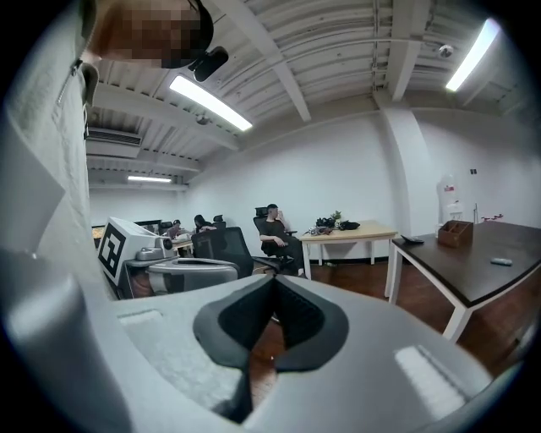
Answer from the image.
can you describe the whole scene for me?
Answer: it's an office-like room with white walls, a dark wood floor and long ceiling lights, seen through a fisheye lens just behind a gripper. there are a few tables and office chairs, with some people sitting further back. someone is standing close by on the left with their face blurred out.
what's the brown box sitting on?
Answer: the dark-topped table
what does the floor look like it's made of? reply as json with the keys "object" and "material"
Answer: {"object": "floor", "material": "wood"}
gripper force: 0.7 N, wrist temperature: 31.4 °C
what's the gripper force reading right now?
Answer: 0.7 N
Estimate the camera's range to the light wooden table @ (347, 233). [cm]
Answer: 125
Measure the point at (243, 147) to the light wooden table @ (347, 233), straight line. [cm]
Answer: 265
